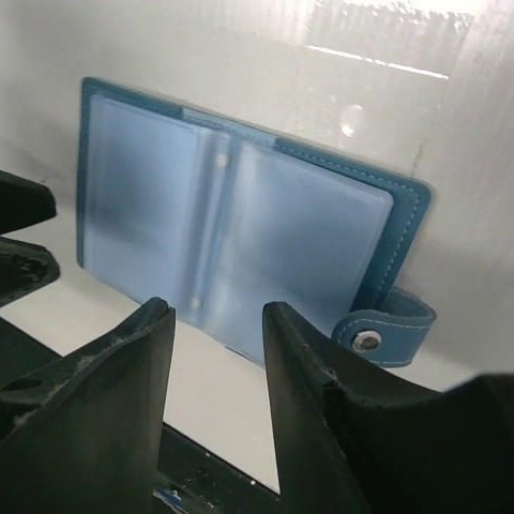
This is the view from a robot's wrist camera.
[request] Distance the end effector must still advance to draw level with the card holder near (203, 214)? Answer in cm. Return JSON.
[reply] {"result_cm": 4.9}
